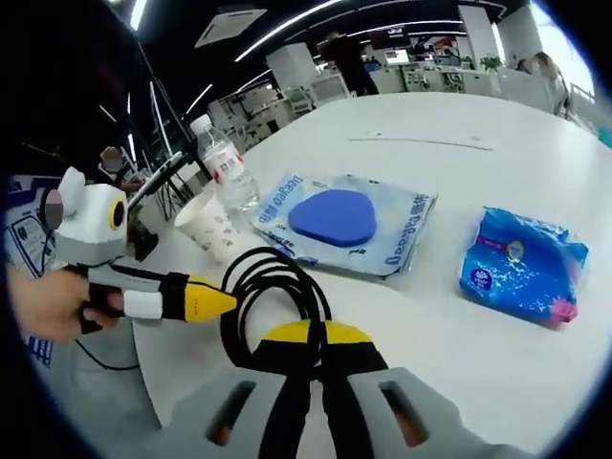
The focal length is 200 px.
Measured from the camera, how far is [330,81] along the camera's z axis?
210.7cm

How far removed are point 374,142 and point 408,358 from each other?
1.201 feet

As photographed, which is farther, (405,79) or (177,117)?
(405,79)

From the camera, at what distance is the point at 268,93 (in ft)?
13.65

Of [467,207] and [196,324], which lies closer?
[467,207]

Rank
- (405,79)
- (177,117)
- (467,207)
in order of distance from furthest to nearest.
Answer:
1. (405,79)
2. (177,117)
3. (467,207)

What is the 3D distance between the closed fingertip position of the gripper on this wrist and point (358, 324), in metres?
0.03

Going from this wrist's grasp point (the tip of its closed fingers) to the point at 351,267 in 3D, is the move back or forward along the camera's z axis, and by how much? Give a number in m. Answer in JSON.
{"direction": "forward", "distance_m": 0.040}

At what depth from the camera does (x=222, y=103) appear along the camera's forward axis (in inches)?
161.68

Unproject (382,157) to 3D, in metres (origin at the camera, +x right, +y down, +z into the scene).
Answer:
(0.111, -0.122, 0.299)

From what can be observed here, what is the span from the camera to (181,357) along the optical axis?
0.16 metres

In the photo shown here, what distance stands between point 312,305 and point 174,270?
293 mm

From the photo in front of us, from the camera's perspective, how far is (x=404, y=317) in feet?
0.42

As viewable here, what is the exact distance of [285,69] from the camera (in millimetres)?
3735

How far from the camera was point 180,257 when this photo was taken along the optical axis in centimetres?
31.6

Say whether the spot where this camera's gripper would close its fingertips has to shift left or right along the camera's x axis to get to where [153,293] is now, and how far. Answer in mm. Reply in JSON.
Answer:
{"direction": "left", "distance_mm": 124}

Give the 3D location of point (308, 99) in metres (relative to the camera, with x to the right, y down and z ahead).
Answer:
(-0.114, -2.407, 3.084)

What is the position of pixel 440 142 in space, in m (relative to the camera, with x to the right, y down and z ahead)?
(0.220, -0.159, 0.276)

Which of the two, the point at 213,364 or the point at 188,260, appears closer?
the point at 213,364

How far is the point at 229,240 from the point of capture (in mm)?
241

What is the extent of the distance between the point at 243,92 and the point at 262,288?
5.67 m

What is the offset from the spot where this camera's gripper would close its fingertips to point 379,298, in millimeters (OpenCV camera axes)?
(39, -3, 18)

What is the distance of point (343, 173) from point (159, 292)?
0.28 m

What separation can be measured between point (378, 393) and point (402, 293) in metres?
0.11

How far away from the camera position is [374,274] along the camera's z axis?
15.4 centimetres

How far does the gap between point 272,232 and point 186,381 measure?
0.21m

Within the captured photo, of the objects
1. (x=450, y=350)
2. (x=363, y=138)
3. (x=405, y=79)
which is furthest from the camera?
(x=405, y=79)
